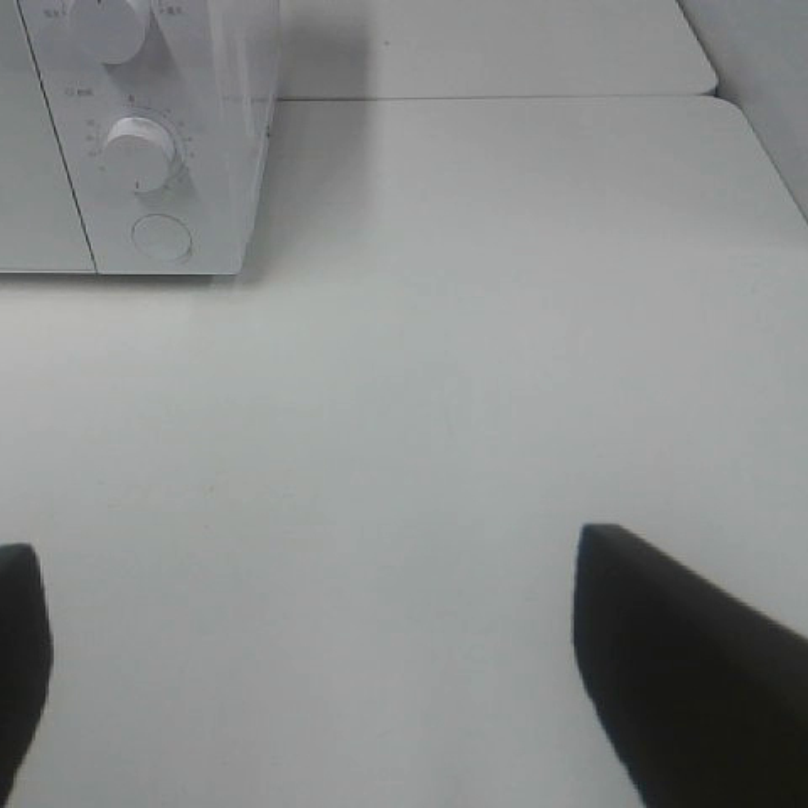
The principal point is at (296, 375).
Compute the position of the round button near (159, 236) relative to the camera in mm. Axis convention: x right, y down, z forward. (-83, -83, 508)
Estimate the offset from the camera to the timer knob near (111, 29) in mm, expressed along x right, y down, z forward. (-87, -162, 400)
